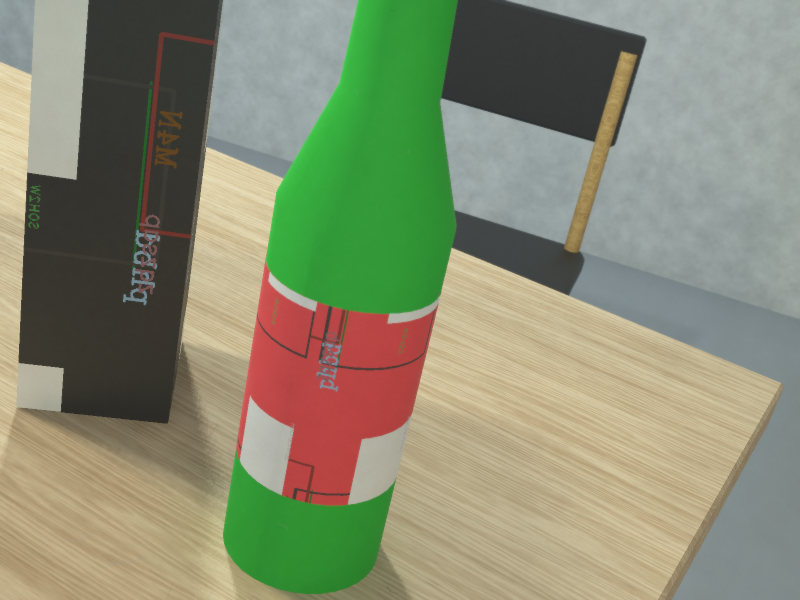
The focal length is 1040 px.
| estimated depth of pixel (33, 270) (cm) | 41 |
| pixel (796, 471) → pixel (260, 252) length (cm) | 192 |
| distance camera to pixel (159, 360) (cm) | 43 |
